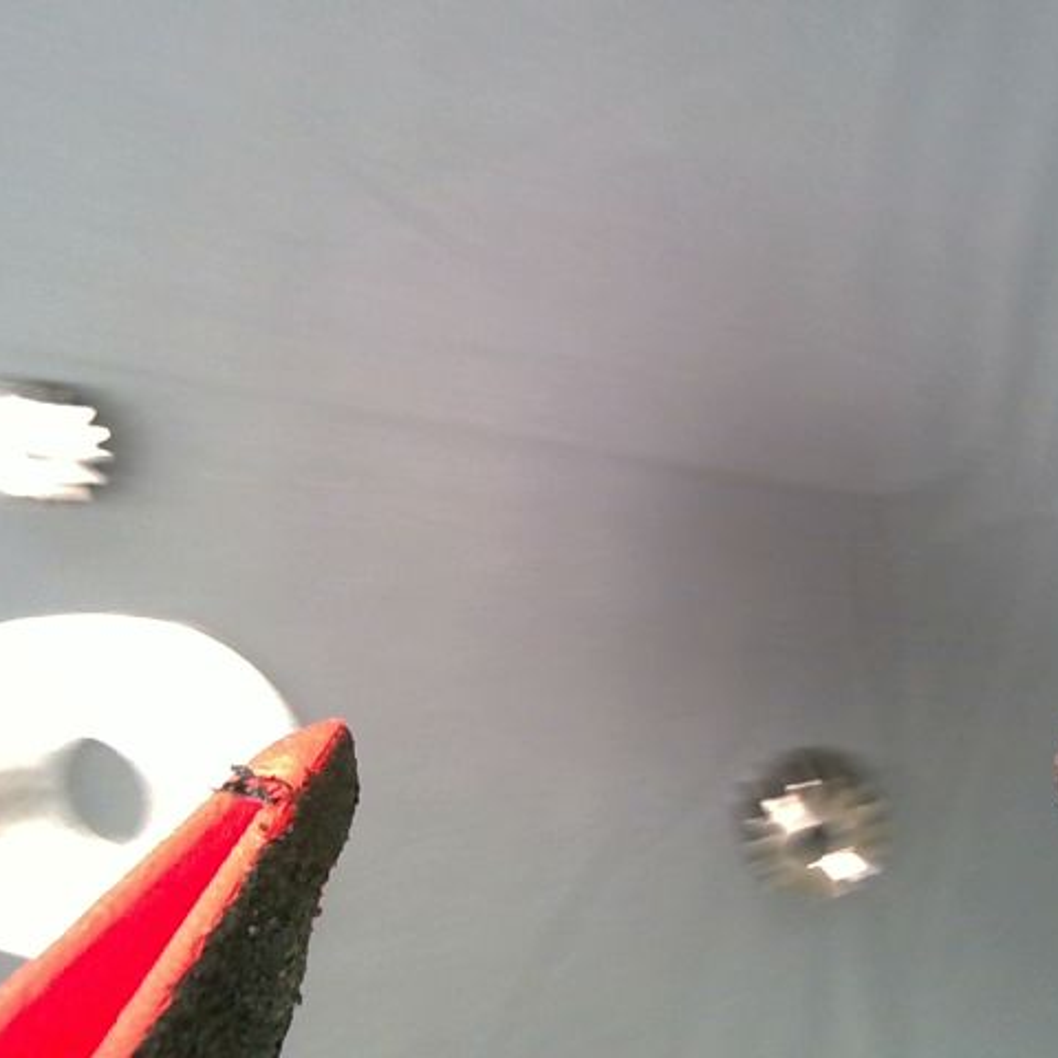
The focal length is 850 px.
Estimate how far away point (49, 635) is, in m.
0.292
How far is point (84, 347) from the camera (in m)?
0.273
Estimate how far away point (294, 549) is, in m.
0.297
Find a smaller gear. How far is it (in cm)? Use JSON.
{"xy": [812, 816], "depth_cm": 33.8}
